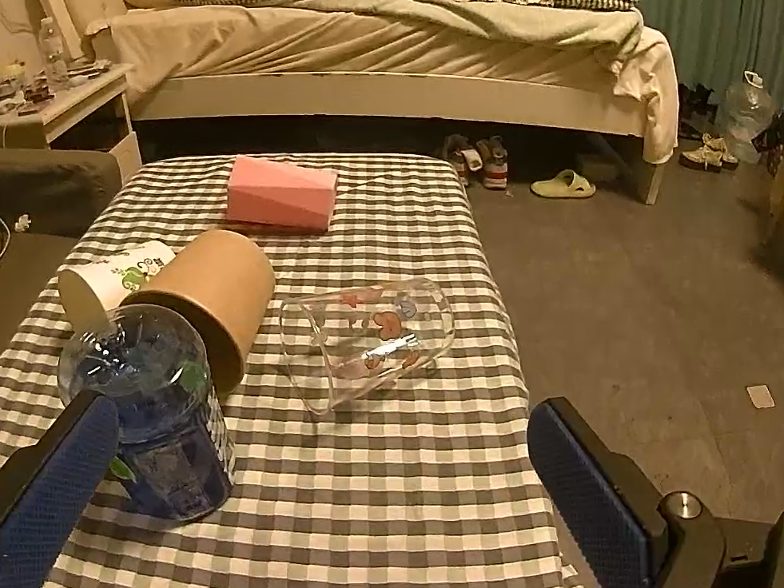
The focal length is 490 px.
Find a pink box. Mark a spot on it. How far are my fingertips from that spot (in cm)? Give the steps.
Where the fingertips would meet: pixel (328, 391), depth ≈ 12.9 cm
Pink box: pixel (282, 196), depth ≈ 44.5 cm
Ahead = object depth − fingertip depth = 44.5 − 12.9 = 31.6 cm
Right of the fingertips ≈ -3.9 cm
Down from the fingertips ≈ -8.9 cm
Total distance = √(ahead² + right² + down²) = √(31.6² + (-3.9)² + (-8.9)²) = 33.1 cm
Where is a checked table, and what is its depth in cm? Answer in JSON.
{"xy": [326, 558], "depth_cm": 22.0}
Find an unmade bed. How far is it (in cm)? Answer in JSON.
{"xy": [382, 38], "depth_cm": 134.6}
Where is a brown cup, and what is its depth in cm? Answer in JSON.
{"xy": [218, 302], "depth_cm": 28.0}
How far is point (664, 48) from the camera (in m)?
1.204
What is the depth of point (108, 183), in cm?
85.0
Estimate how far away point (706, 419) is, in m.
0.779
